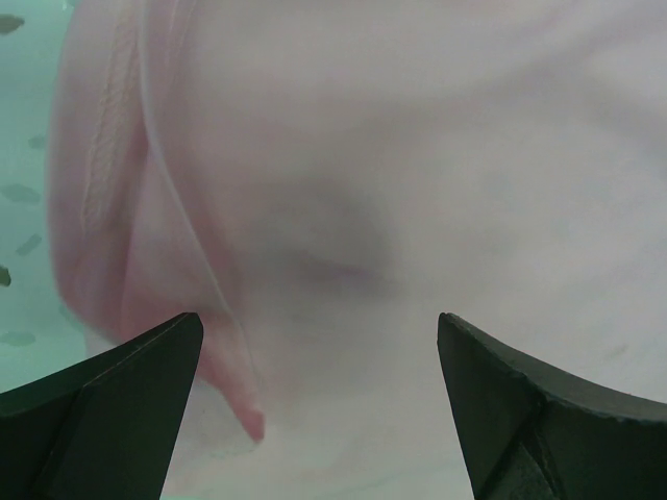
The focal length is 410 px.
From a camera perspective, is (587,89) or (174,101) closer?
(174,101)

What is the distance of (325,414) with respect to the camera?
0.669 feet

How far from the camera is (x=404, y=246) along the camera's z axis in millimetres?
176

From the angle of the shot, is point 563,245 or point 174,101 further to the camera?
point 563,245

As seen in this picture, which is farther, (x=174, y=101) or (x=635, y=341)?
(x=635, y=341)

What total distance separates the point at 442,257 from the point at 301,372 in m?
0.084

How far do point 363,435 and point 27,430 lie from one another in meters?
0.177

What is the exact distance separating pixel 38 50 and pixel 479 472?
0.580 feet

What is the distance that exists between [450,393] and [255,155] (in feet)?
0.348

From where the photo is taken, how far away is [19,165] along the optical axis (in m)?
0.134

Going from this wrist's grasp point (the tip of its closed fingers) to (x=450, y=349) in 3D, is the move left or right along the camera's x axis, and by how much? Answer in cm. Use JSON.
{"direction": "right", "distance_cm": 4.4}

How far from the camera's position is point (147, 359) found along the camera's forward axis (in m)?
0.104

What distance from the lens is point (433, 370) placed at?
20.7 centimetres

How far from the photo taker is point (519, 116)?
16.3 centimetres

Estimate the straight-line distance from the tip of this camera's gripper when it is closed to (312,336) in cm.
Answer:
3.8

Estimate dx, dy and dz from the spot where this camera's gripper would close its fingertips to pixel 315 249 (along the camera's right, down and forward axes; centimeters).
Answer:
(-0.2, -2.6, 1.9)

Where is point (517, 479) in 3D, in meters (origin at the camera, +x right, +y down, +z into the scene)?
(0.037, 0.047, 0.084)

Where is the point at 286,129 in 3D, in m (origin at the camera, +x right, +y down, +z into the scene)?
(-0.020, -0.045, 0.147)

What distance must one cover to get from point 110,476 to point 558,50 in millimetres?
198

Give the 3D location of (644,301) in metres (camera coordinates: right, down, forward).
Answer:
(0.167, 0.026, 0.220)

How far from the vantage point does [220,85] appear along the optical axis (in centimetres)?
13.7

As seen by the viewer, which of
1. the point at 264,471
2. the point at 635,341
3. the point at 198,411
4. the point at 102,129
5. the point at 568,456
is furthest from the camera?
the point at 635,341

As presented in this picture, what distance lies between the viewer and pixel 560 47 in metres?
0.155

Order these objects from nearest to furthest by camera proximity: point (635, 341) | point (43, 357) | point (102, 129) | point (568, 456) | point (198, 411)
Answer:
point (568, 456)
point (102, 129)
point (43, 357)
point (198, 411)
point (635, 341)

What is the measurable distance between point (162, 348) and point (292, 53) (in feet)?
0.339

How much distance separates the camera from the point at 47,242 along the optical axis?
0.475 ft

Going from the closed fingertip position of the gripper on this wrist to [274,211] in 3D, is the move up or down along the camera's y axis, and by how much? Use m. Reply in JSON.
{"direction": "up", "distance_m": 0.040}
